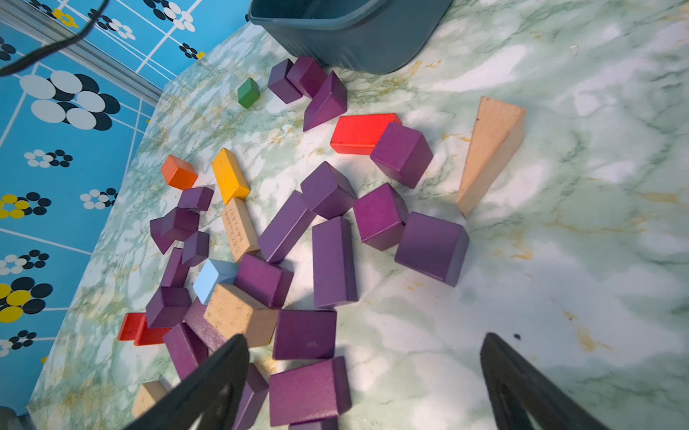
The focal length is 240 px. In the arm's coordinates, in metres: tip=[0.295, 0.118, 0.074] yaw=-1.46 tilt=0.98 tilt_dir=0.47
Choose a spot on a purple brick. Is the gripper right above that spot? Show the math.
Purple brick: pixel (333, 253)
Going straight down, the gripper lands at: (409, 341)
Gap right in the image ~ -0.048 m
Gap up in the image ~ 0.055 m
Image right, in the arm's axes = (cos(yaw), sin(yaw)) = (cos(-1.46), sin(-1.46)) = (0.111, -0.994)
Image up, in the arm's axes = (-sin(yaw), cos(yaw)) = (0.994, 0.111)
Move = gap right * image right + gap up * image up = -0.048 * (0.111, -0.994) + 0.055 * (0.994, 0.111) = (0.049, 0.054) m
Goal = tip + move = (0.295, 0.118) + (0.049, 0.054) = (0.344, 0.172) m
Distance to move = sqrt(0.049**2 + 0.054**2) = 0.073 m
Lined up (within 0.02 m)? 0.073 >= 0.02, so no
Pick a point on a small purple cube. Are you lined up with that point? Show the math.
Small purple cube: pixel (326, 187)
Going straight down, the gripper lands at: (409, 341)
Gap right in the image ~ -0.046 m
Gap up in the image ~ 0.098 m
Image right, in the arm's axes = (cos(yaw), sin(yaw)) = (cos(-1.46), sin(-1.46)) = (0.111, -0.994)
Image up, in the arm's axes = (-sin(yaw), cos(yaw)) = (0.994, 0.111)
Move = gap right * image right + gap up * image up = -0.046 * (0.111, -0.994) + 0.098 * (0.994, 0.111) = (0.092, 0.057) m
Goal = tip + move = (0.295, 0.118) + (0.092, 0.057) = (0.387, 0.175) m
Distance to move = sqrt(0.092**2 + 0.057**2) = 0.108 m
Lined up (within 0.02 m)? 0.108 >= 0.02, so no
